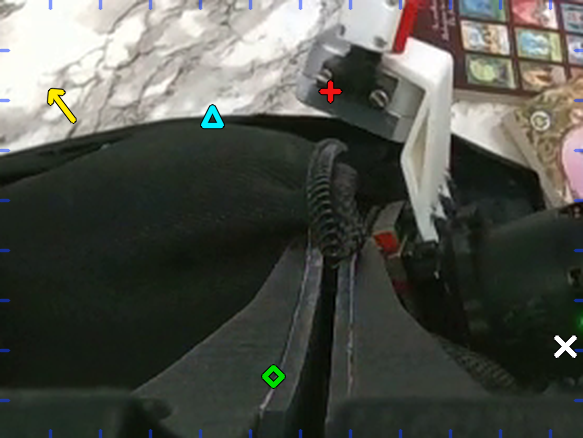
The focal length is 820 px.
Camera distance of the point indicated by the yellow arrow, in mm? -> It's about 427 millimetres away.
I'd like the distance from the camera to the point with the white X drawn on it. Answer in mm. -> I'd say 239 millimetres.
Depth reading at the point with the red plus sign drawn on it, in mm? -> The point with the red plus sign drawn on it sits about 257 millimetres away.
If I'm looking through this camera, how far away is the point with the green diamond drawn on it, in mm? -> It's roughly 87 millimetres from the lens.
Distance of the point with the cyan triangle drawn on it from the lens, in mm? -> The point with the cyan triangle drawn on it sits about 413 millimetres away.
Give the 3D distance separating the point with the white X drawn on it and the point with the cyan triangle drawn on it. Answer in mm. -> ~229 millimetres
